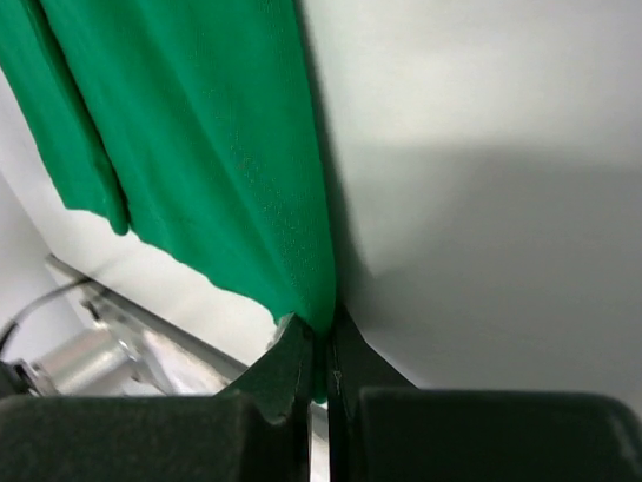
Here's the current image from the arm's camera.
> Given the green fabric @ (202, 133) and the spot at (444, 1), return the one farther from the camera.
The green fabric @ (202, 133).
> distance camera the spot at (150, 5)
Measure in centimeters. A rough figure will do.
About 13 cm.
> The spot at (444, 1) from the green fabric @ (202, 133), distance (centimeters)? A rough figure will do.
About 10 cm.
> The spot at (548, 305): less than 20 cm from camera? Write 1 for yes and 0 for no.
1
